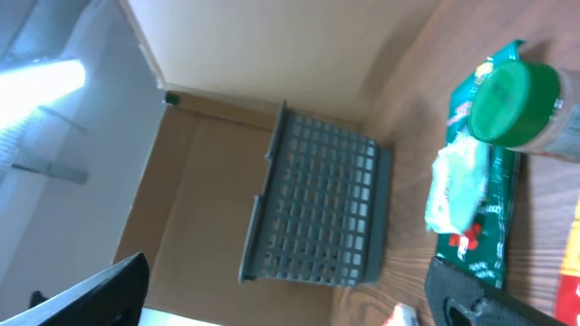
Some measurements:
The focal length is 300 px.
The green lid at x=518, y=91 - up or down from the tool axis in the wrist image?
Up
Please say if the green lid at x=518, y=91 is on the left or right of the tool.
Right
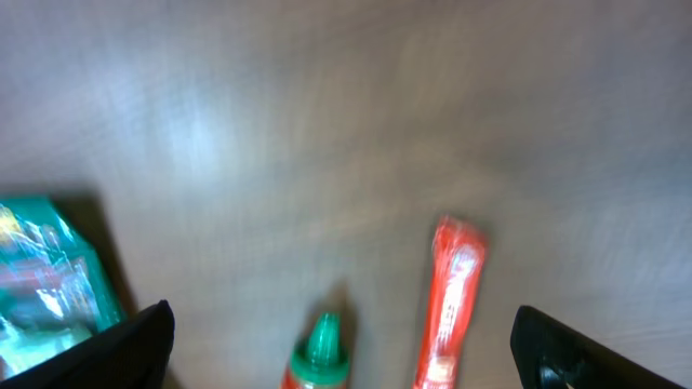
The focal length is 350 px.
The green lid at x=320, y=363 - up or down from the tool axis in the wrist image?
Down
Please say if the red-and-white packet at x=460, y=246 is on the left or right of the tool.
Right
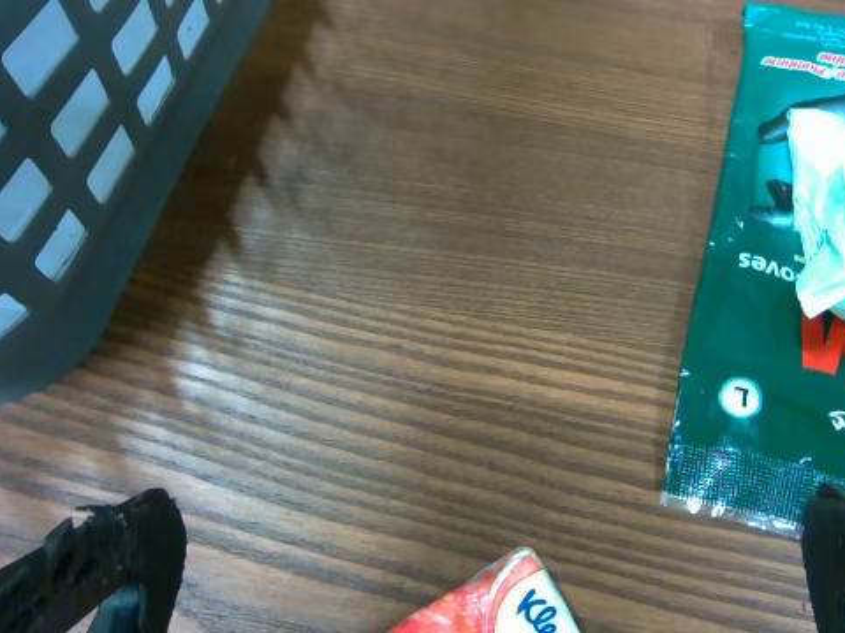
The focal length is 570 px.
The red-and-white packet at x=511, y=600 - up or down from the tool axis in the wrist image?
Down
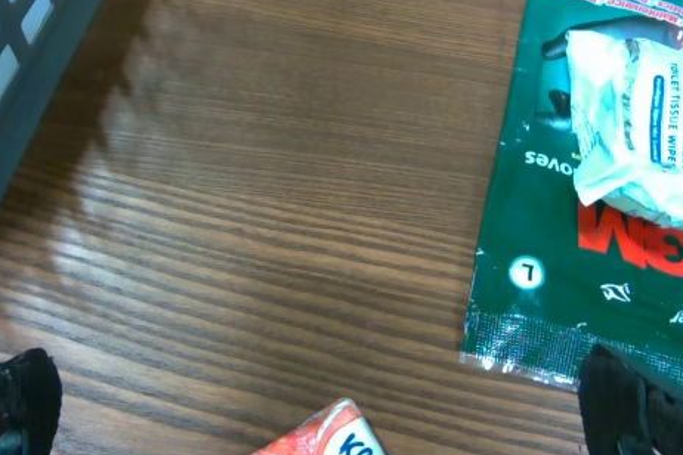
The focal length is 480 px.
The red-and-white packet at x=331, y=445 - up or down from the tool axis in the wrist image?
Down
